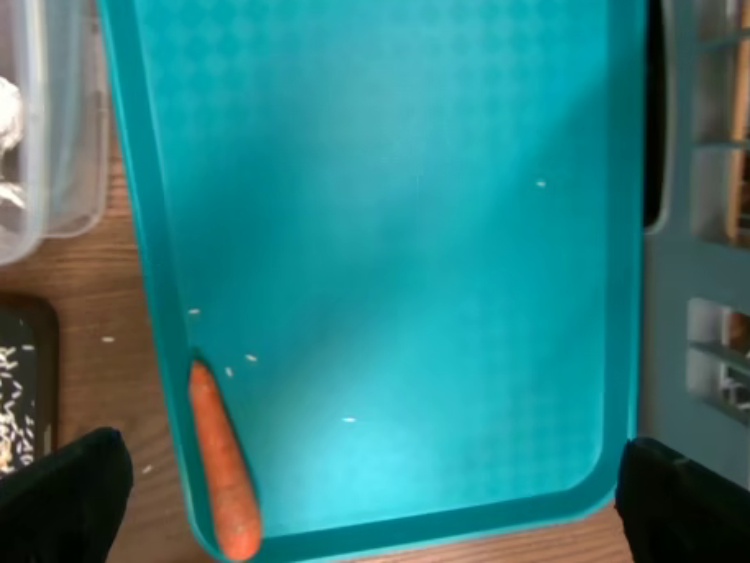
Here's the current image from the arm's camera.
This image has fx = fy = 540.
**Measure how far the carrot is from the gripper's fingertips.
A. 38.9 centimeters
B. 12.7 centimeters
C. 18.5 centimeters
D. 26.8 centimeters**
D.

